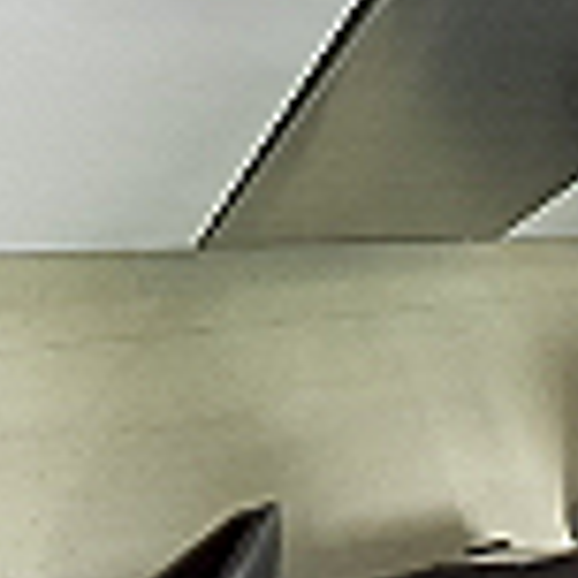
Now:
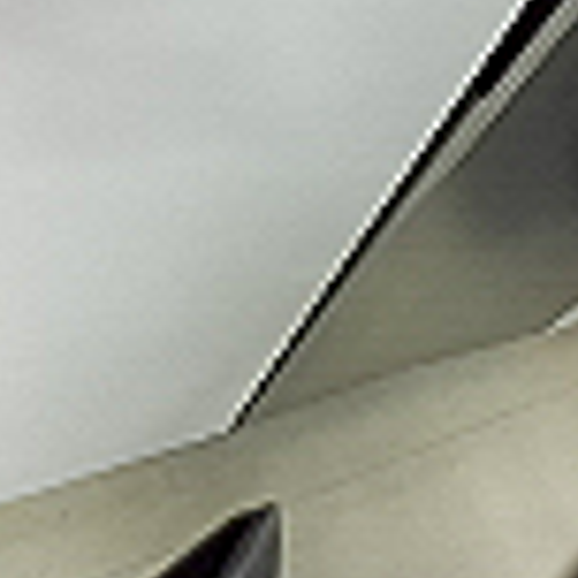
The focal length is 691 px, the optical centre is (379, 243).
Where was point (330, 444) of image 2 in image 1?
[286, 290]
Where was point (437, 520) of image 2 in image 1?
[369, 372]
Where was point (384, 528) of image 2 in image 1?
[320, 366]
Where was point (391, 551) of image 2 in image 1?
[323, 386]
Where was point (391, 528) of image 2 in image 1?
[327, 368]
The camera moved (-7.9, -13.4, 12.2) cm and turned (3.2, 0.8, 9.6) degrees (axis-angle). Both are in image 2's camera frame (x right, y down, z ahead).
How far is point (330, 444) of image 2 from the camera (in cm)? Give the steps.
Same point in image 1: (286, 290)
Lens distortion: small
Without the rotation = (286, 290) rotated by (-3.2, -0.8, -9.6) degrees = (288, 345)
Disparity in y = 345 - 444 = -99 px
Pixels from centre = 345 - 243 = 102 px
Depth = (focal length · move down - pixels from centre · move ahead) / disparity = (691 · (-13.4) - 102 · 12.2) / (-99) = (-9259.4 - 1244.4) / (-99) = -10503.8 / (-99) = 106.1 cm
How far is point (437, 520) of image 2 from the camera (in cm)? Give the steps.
Same point in image 1: (369, 372)
Lens distortion: small
Without the rotation = (369, 372) rotated by (-3.2, -0.8, -9.6) degrees = (384, 413)
Disparity in y = 413 - 520 = -107 px
Pixels from centre = 413 - 243 = 170 px
Depth = (focal length · move down - pixels from centre · move ahead) / disparity = (691 · (-13.4) - 170 · 12.2) / (-107) = (-9259.4 - 2074) / (-107) = -11333.4 / (-107) = 105.9 cm
